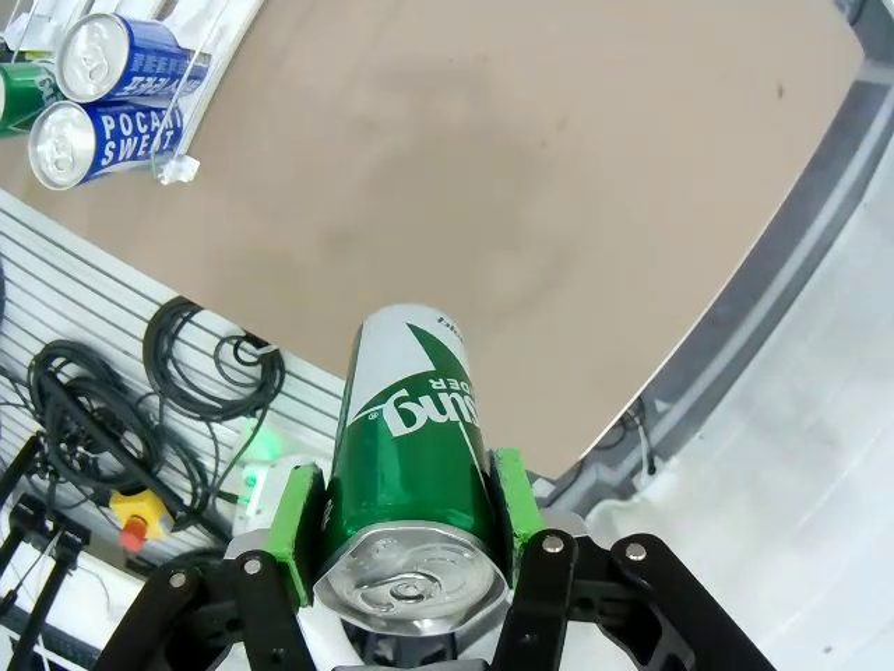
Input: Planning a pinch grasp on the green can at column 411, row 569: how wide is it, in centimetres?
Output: Roughly 4.2 centimetres.
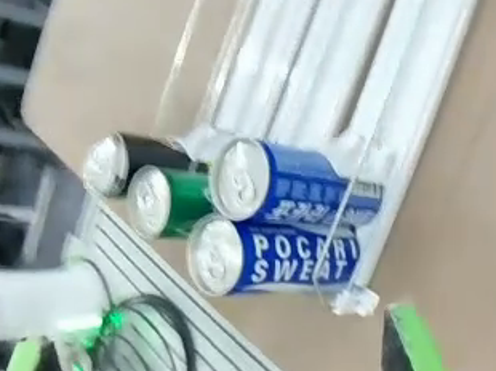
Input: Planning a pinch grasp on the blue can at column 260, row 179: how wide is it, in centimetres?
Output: Roughly 4.8 centimetres.
